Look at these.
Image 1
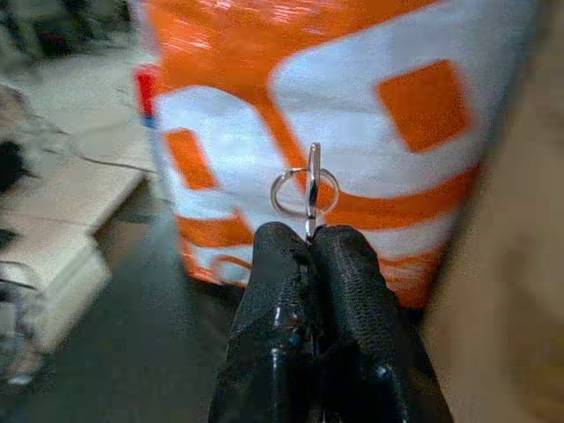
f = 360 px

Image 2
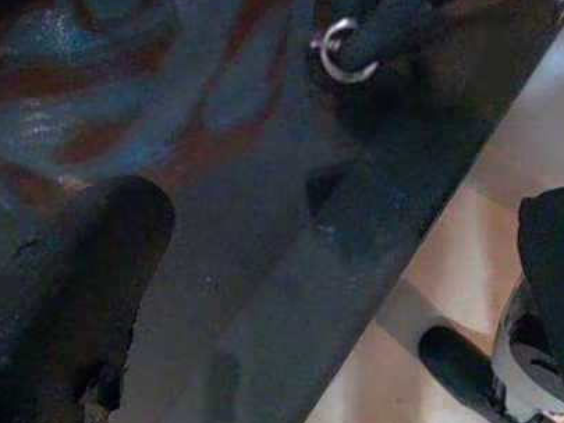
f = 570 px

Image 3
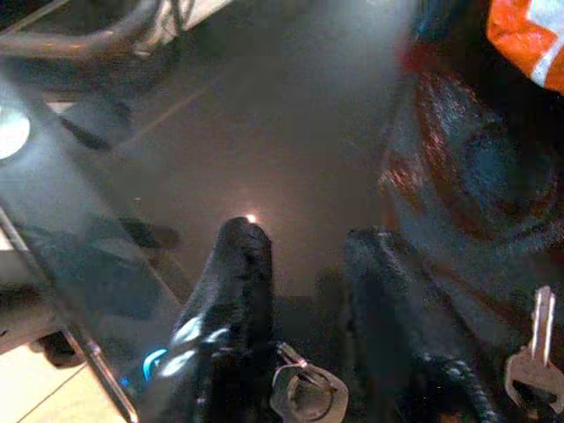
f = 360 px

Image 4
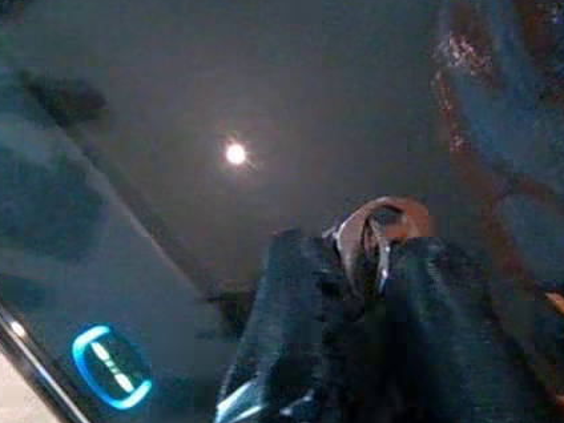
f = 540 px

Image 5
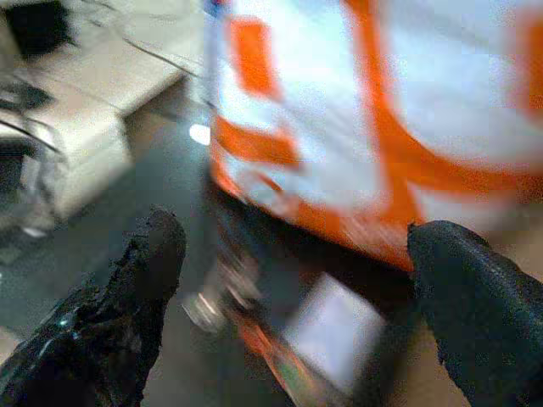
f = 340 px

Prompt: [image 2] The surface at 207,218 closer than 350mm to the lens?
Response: Yes.

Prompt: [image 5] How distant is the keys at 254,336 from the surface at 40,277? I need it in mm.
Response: It's about 216mm.

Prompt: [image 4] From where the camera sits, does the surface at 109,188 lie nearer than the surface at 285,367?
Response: No.

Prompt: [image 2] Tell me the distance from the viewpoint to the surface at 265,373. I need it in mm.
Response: Depth: 198mm.

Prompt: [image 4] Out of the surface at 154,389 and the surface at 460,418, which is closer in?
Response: It looks like the surface at 460,418 is nearer.

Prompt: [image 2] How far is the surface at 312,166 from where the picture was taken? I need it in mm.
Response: Close to 222mm.

